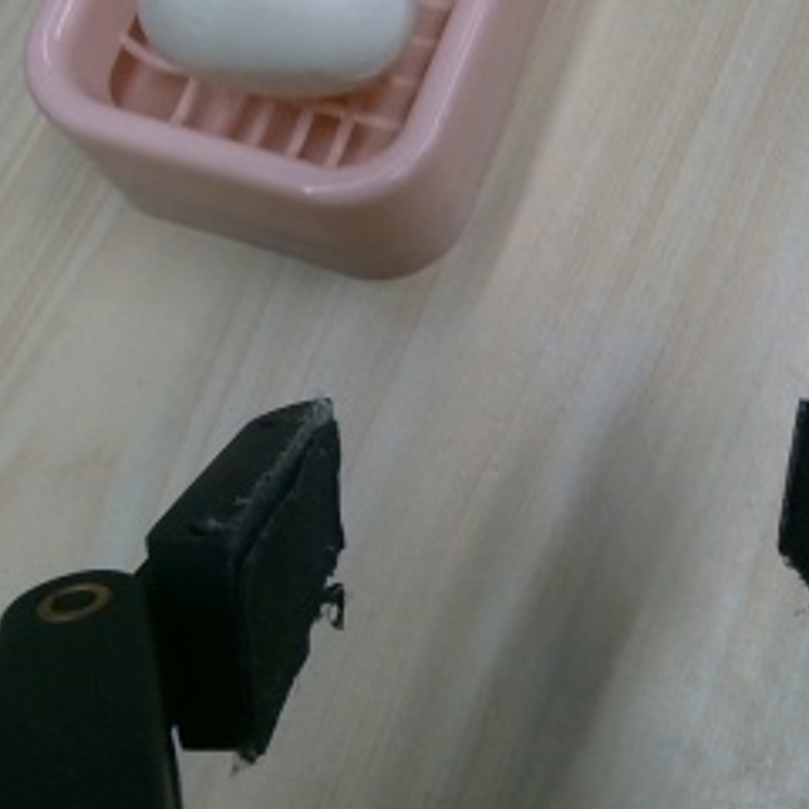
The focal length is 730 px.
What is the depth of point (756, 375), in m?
0.15
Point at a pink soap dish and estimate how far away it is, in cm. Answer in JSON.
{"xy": [338, 180], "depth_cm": 12.9}
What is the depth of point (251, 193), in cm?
13.6
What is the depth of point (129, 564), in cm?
15.1
